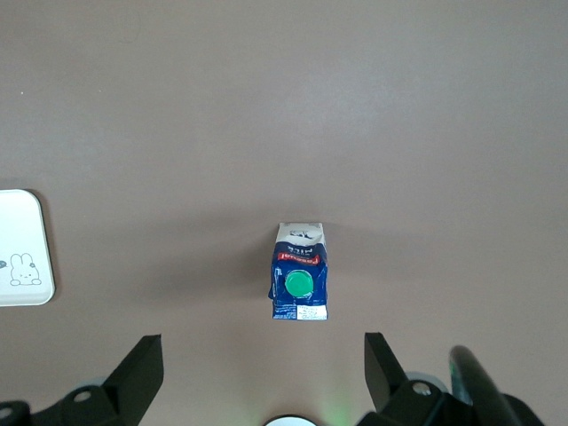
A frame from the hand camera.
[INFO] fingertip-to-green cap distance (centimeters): 25.9
